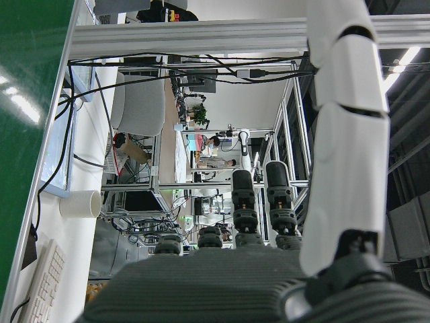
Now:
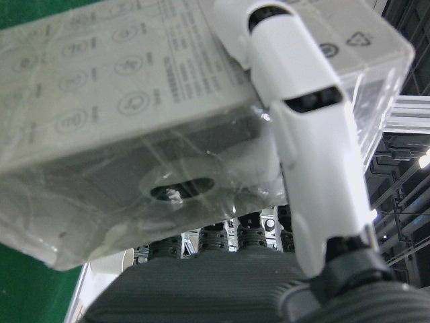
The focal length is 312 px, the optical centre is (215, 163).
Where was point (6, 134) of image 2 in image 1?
out of view
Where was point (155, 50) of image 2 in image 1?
out of view
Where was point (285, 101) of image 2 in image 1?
moved
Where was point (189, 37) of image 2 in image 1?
out of view
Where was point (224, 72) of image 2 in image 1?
out of view
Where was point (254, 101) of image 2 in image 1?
out of view
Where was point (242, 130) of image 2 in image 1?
out of view
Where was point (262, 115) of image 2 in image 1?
out of view
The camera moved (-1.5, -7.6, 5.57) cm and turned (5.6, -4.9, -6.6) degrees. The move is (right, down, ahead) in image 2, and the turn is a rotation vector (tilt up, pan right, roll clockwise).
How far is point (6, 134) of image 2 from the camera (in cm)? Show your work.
Same point in image 1: out of view, so can't triangulate
Estimated depth ≈ 13.3 cm
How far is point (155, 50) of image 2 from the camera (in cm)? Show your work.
Same point in image 1: out of view, so can't triangulate
Estimated depth ≈ 14.7 cm
